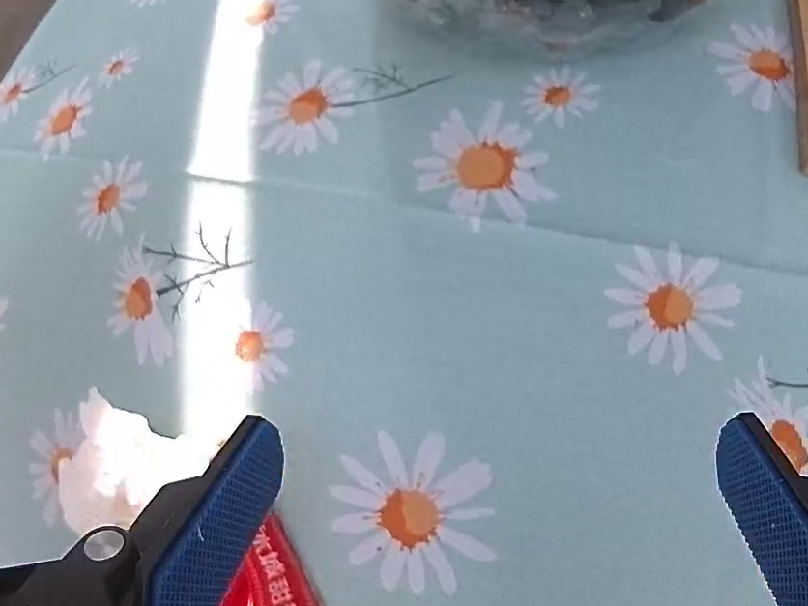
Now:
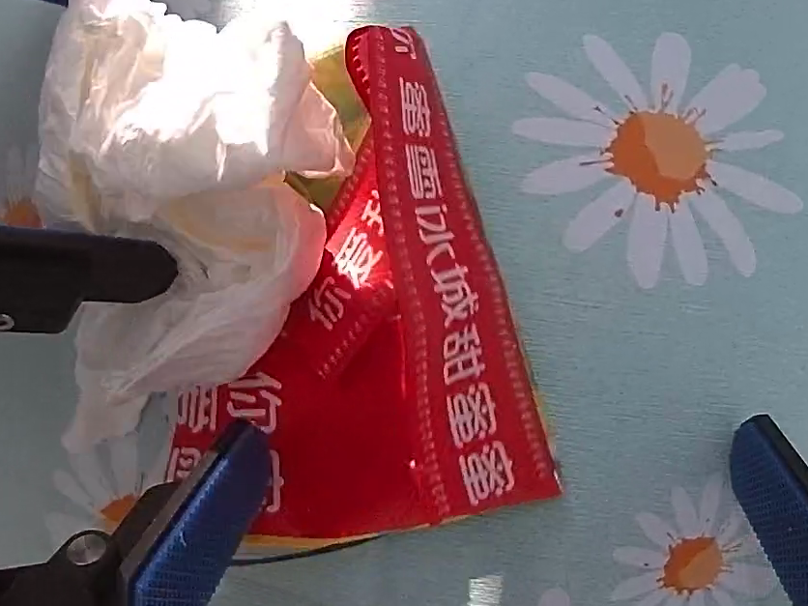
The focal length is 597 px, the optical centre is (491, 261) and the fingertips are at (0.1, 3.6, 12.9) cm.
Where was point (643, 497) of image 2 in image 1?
out of view
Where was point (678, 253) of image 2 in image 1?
[409, 576]
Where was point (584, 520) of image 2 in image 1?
out of view
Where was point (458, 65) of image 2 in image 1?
[302, 444]
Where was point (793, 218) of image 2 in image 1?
[487, 565]
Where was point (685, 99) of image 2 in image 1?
[432, 482]
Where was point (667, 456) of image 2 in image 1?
out of view
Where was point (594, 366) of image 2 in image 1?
out of view
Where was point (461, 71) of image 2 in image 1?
[303, 449]
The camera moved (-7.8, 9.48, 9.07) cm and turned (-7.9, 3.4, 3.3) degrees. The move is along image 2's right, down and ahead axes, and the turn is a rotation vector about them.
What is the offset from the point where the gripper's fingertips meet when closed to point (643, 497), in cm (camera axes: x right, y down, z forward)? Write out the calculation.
Same point in image 1: out of view, so can't triangulate
Estimated depth ≈ 11.2 cm
Right of the camera ≈ 3.1 cm
Down from the camera ≈ 4.8 cm
From the fingertips = (right, down, depth) − fingertips = (3.1, 4.8, 11.2) − (0.1, 3.6, 12.9) = (3.0, 1.2, -1.7) cm
Between the fingers? maybe
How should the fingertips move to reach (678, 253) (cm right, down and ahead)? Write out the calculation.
Same point in image 1: (409, 576)
Lens distortion: significant, but it mostly cancels in the depth
Without the rotation = (409, 576) rotated by (7.9, -3.4, -3.3) degrees = (394, 484)
Shift in x = 394 − 678 = -284 px
Pixels from centre = 394 − 491 = -97 px
Depth = (focal length × move right − pixels from centre × move ahead) ÷ shift = (597 × (-7.8) − (-97) × 9.07) ÷ (-284) = (-4656.6 − (-879.79)) ÷ (-284) = -3776.81 ÷ (-284) = 13.3 cm
Right of the camera = (x − centre x) × depth ÷ focal length = (678 − 491) × 13.3 ÷ 597 = 4.2 cm
Down from the camera = (y − centre y) × depth ÷ focal length = (253 − 261) × 13.3 ÷ 597 = -0.2 cm
From the fingertips = (right, down, depth) − fingertips = (4.2, -0.2, 13.3) − (0.1, 3.6, 12.9) = (4.1, -3.8, 0.4) cm
Between the fingers? no
